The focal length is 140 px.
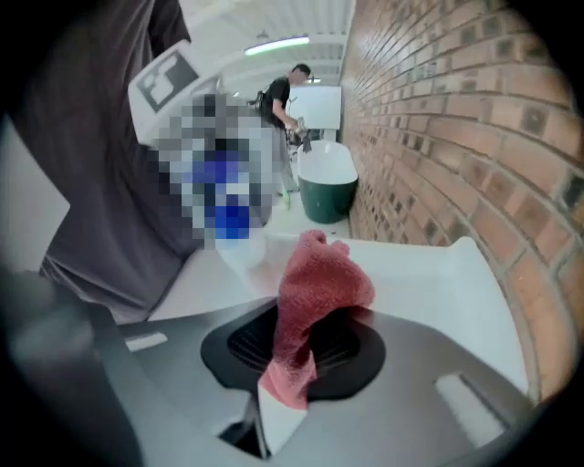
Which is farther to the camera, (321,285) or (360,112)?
(360,112)

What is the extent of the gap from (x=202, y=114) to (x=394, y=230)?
0.64 metres

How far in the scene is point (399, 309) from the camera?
140 mm

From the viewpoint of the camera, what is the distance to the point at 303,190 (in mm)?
1321

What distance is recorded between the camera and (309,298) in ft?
0.23

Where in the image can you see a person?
(281, 91)

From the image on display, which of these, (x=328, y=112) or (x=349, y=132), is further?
(x=328, y=112)

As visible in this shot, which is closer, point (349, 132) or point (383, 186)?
point (383, 186)

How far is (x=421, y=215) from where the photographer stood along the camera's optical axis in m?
0.32

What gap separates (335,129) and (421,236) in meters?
3.24

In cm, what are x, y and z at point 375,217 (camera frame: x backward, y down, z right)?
(-71.0, -6.5, 46.0)

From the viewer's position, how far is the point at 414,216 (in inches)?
13.84

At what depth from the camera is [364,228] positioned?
0.91m

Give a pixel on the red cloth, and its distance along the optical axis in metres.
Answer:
(319, 292), 0.072 metres

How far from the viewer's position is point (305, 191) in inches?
51.40

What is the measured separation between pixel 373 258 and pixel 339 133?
3467 mm

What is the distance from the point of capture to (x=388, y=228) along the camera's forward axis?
542 millimetres

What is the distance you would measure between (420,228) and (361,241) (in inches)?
11.13

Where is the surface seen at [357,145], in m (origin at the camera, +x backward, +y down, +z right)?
(-1.222, -0.863, 0.653)
